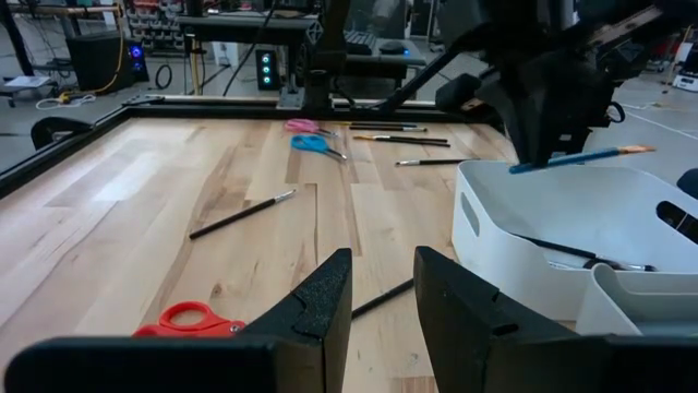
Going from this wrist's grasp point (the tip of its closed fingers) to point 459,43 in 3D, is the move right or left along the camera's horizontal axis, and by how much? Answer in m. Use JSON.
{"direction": "right", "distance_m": 0.069}

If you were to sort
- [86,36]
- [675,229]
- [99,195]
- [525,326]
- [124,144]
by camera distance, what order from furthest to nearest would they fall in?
[86,36], [124,144], [99,195], [675,229], [525,326]

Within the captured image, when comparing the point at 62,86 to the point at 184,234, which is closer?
the point at 184,234

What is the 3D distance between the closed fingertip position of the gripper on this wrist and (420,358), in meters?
0.164

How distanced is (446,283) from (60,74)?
186.54 inches

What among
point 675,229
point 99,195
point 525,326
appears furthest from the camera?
point 99,195

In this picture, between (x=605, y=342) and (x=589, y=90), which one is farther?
(x=589, y=90)

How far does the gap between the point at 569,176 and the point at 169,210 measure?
42.6 cm

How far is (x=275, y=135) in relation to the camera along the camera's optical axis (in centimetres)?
61.6

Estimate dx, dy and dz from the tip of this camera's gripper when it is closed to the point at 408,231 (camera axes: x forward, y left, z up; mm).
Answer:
(267, -50, -15)

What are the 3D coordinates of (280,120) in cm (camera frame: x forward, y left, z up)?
(69.1, 13.9, 15.5)

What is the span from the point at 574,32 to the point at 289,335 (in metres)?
0.278

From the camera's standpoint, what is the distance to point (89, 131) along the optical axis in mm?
562

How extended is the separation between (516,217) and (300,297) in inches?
13.94

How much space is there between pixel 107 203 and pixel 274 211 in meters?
0.190

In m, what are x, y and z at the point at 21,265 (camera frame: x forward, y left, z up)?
(0.302, 0.286, -0.057)

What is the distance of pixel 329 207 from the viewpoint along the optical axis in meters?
0.413

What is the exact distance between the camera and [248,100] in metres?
0.750

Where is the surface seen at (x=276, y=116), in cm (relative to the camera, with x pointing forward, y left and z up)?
(69.9, 14.9, 16.5)

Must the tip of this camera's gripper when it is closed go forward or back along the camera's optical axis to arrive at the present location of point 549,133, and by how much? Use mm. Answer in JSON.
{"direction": "forward", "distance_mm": 149}

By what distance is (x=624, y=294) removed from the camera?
0.692ft

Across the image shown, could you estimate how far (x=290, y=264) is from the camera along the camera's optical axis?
323 millimetres

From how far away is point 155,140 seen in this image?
0.574m

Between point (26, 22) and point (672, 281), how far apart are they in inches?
197.24

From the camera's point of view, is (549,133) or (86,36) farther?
(86,36)

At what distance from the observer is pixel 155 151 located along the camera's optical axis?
53.4 cm

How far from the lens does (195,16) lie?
45.96 inches
